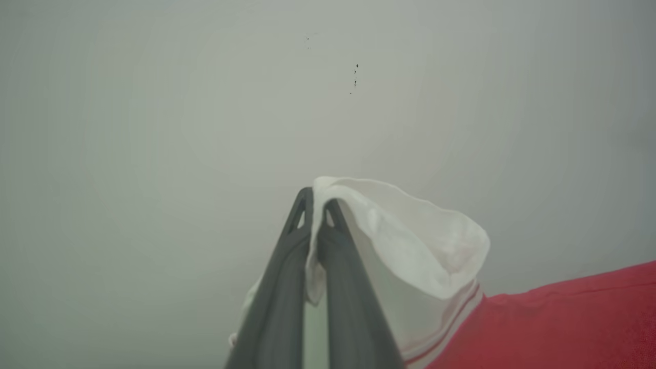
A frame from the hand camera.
Prompt: How far is the surface at column 210, row 139 from me, looking through this camera? Tell me briefly.
Response: Estimated at 39.2 cm.

Prompt: How far is the surface at column 213, row 120 from me, looking through this camera? Tell me briefly.
Response: Estimated at 38.3 cm.

